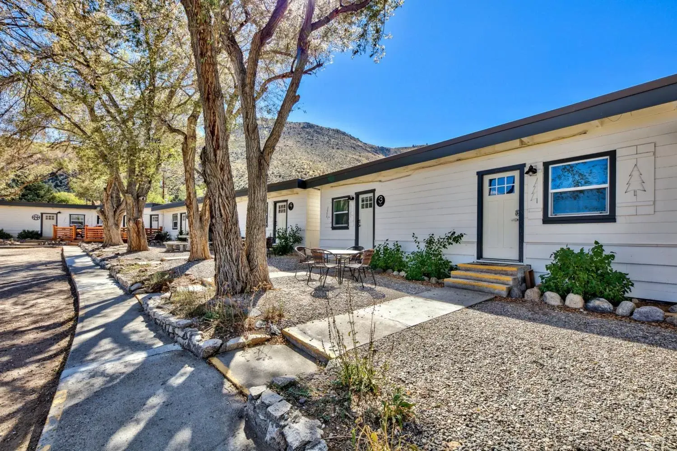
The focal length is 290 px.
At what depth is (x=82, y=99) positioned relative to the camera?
7.31 m

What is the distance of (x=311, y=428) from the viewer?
1.62 meters

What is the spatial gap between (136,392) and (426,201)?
6664 millimetres

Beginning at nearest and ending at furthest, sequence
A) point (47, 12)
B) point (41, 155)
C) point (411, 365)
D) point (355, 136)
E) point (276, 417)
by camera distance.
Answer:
point (276, 417) → point (411, 365) → point (47, 12) → point (41, 155) → point (355, 136)

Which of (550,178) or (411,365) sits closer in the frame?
(411,365)

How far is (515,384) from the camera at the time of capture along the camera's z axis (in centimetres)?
217

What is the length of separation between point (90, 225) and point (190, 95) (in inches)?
914

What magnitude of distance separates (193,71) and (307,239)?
22.1 feet

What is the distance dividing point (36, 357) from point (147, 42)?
5.02 meters

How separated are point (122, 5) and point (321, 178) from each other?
6261mm

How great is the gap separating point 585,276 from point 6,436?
21.2 ft

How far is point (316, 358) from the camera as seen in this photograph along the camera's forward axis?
2.72 metres

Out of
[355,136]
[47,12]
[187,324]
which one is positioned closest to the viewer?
[187,324]

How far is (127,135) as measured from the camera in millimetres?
8016

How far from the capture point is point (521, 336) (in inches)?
125

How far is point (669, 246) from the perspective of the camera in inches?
168

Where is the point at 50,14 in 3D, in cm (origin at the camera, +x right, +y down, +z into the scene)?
(-475, -348, 477)

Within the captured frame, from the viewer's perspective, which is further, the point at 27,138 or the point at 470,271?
the point at 27,138

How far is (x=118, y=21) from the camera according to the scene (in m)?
5.25

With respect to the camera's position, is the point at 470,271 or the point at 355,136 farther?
the point at 355,136

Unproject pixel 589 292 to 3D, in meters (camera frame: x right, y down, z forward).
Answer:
(3.79, 1.01, 4.38)

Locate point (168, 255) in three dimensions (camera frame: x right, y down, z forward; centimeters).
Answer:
(-678, 120, 1156)

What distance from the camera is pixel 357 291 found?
5375 millimetres
